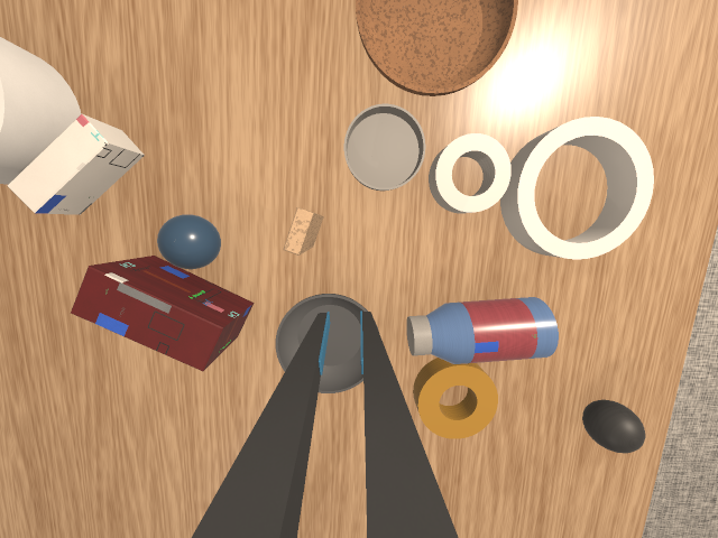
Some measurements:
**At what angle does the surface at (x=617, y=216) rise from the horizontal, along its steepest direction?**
89 deg

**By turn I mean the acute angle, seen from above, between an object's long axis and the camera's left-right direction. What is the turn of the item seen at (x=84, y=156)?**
39 deg

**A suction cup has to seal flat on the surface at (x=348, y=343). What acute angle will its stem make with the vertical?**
0 deg

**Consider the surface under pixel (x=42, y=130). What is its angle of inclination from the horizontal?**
90 deg

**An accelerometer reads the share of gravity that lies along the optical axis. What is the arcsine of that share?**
81 deg

